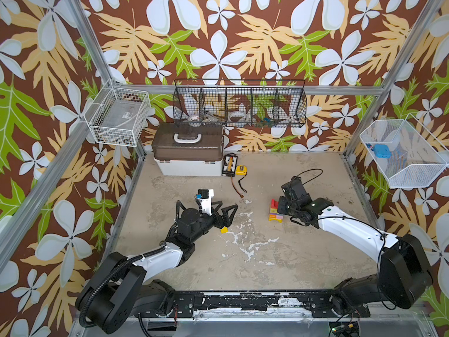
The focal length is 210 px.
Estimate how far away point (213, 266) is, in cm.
84.6
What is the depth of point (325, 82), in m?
0.939
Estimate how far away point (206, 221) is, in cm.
73.3
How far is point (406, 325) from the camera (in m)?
0.739
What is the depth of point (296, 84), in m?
0.939
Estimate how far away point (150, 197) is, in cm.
105.6
